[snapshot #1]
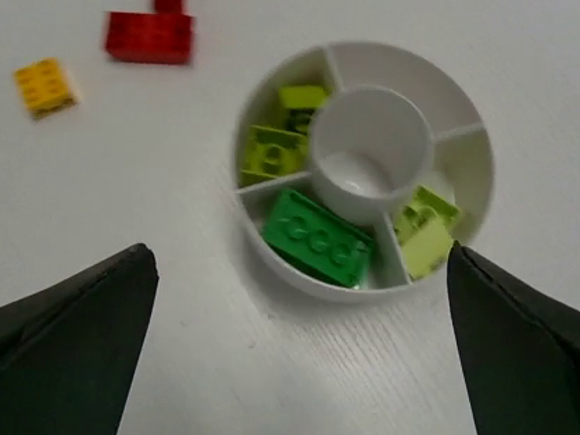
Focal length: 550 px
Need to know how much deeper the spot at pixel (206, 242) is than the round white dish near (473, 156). About 2.8in.
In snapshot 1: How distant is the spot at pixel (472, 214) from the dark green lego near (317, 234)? About 3.5in.
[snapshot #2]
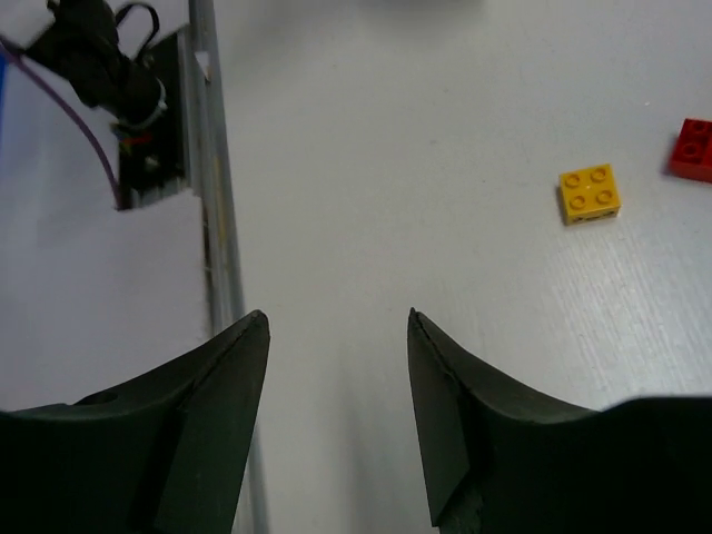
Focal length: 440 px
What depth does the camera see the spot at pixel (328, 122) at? About 16.3in.
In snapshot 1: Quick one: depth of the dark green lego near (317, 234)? About 12.1in.
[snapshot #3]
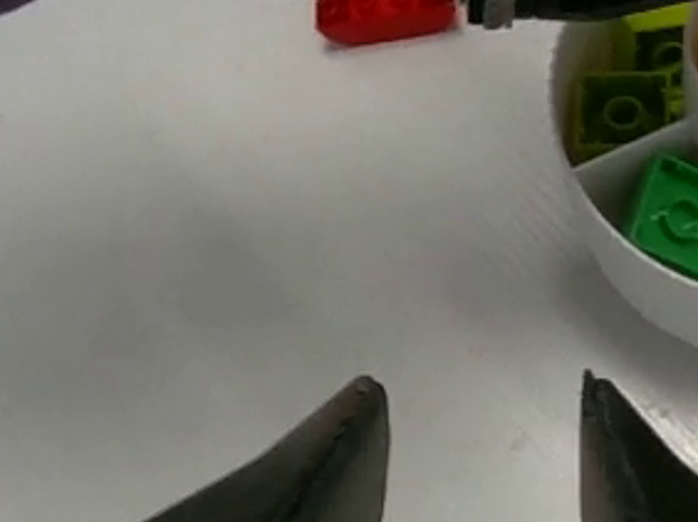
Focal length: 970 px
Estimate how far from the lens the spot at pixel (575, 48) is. About 12.7in.
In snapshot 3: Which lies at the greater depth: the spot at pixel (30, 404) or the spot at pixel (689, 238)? The spot at pixel (30, 404).
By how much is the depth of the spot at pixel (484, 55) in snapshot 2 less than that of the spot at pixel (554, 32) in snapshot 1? 2.6in.
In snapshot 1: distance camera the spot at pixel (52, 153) About 15.5in.
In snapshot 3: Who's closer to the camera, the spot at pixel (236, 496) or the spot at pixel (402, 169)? The spot at pixel (236, 496).
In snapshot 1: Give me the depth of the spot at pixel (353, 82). About 12.9in.
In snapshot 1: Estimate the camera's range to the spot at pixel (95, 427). About 4.6in.
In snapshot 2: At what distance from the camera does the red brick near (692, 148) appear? About 10.5in.
